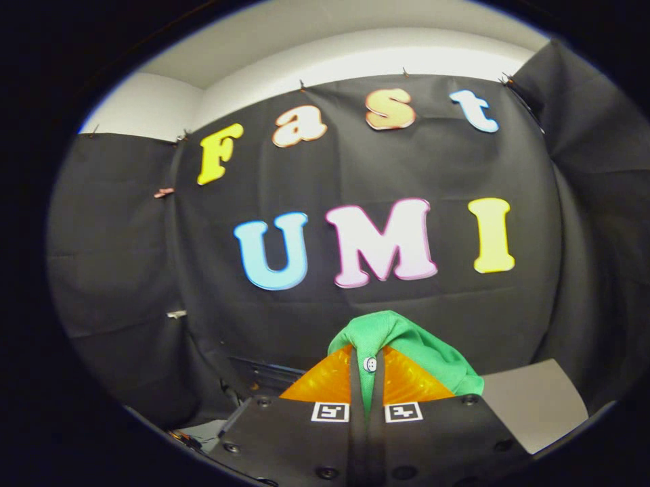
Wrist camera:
what is distance of the surface at (302, 161) to the camera
I need it in cm.
82.3 centimeters
Give me the depth of the surface at (358, 180). I need it in cm.
75.4 centimeters
Tell me the distance from the camera to the surface at (540, 152). I need it in cm.
49.0 centimeters
the depth at the surface at (382, 116) (cm)?
72.5 centimeters
Please tell me the depth of the surface at (328, 208) as seen from the camera. I need it in cm.
78.4 centimeters
How far is the surface at (289, 362) from where the picture was taken (cm)?
83.0 centimeters
